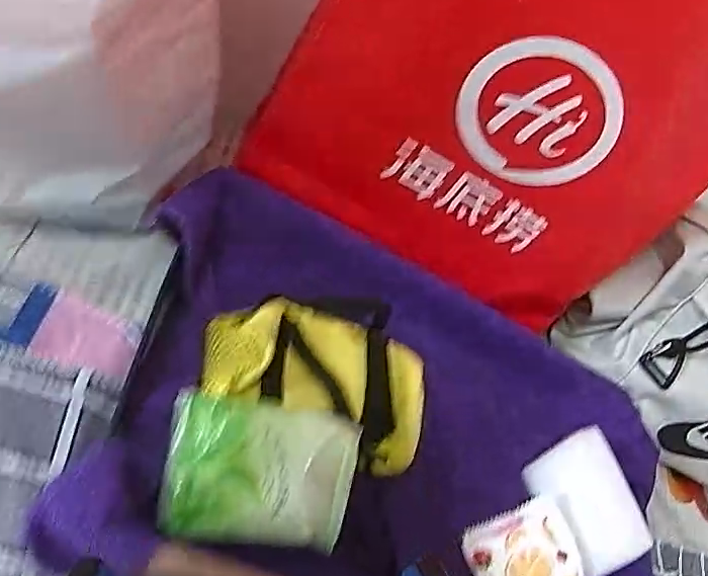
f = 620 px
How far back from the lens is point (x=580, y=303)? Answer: about 0.426 m
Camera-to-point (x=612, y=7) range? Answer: about 0.250 m
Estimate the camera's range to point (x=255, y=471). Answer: about 0.222 m
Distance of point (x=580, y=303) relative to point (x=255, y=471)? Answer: about 0.291 m
